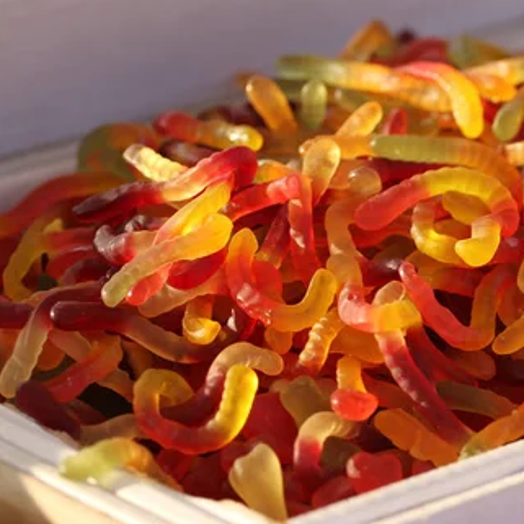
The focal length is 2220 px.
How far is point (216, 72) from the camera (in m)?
0.831
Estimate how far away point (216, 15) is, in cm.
82.3
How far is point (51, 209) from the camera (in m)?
0.711
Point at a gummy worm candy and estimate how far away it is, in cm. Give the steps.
Position in the image: (170, 186)
Opposite edges: (75, 216), (257, 160)
Size in the image = sqrt((257 - 75)^2 + (216 - 160)^2) = 190 px
Actual size ≈ 5.5 cm
Depth = focal length * actual size / size in the image = 2220 * 5.5 / 190 = 64.3 cm
